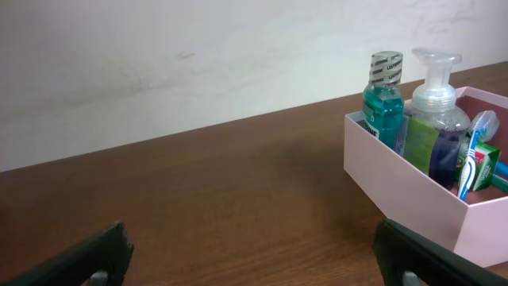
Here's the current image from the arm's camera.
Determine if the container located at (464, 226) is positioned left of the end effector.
No
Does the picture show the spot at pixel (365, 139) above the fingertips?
Yes.
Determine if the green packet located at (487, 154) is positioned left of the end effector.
No
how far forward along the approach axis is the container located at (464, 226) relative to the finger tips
The axial distance from the jaws to the container located at (464, 226) is 0.079 m.
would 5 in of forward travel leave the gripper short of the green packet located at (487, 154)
Yes
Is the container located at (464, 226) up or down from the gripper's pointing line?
To aim directly at the container located at (464, 226), the end effector must shift, in its own frame, down.
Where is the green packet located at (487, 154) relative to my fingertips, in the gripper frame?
Using the gripper's own axes, the move from the fingertips to the green packet located at (487, 154) is 0.266 m right, 0.067 m down and 0.186 m forward.
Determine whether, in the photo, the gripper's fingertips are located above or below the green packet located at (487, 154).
The gripper's fingertips appear below the green packet located at (487, 154) in the photo.
